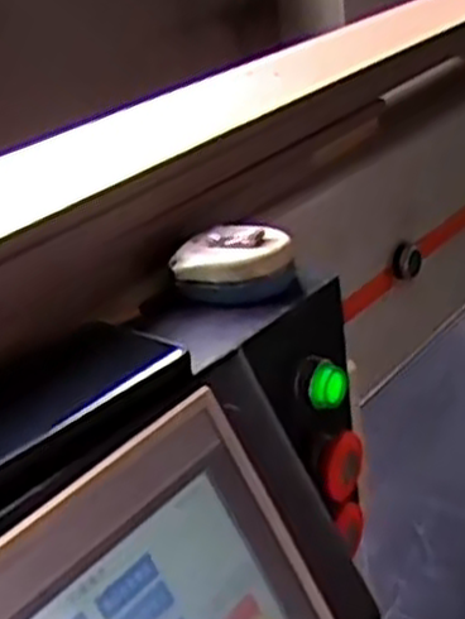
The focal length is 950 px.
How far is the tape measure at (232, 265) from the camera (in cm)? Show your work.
Edge pixels: (168, 266), (296, 266)
Physical size ≈ 7.2 cm
Apparent size = 296 − 168 = 128 px
Distance = focal length × physical size / apparent size = 950 × 7.2 / 128 = 53.4 cm
